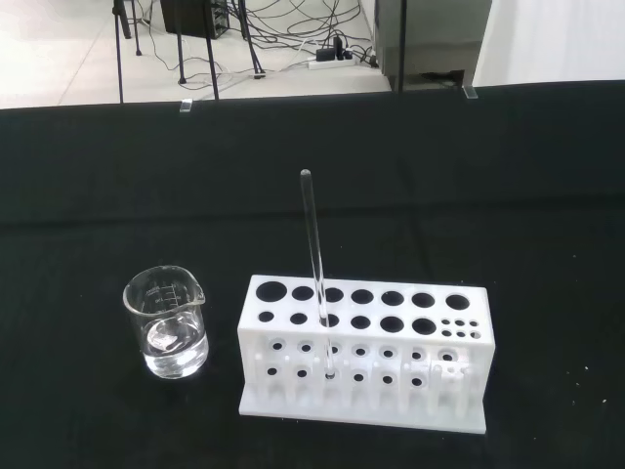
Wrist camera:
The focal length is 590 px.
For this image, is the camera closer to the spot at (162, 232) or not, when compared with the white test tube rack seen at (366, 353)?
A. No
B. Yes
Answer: A.
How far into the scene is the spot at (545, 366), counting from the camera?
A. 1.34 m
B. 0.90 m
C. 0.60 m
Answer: C.
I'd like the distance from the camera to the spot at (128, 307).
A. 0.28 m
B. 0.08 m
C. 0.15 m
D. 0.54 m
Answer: D.
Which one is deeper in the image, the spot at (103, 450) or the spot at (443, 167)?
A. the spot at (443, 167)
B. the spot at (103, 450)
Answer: A.
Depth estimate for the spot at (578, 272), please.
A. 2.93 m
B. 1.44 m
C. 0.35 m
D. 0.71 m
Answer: D.
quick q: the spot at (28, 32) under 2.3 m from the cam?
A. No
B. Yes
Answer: A.
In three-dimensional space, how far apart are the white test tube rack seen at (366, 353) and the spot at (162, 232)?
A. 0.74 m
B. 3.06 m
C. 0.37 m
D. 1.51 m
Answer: C.
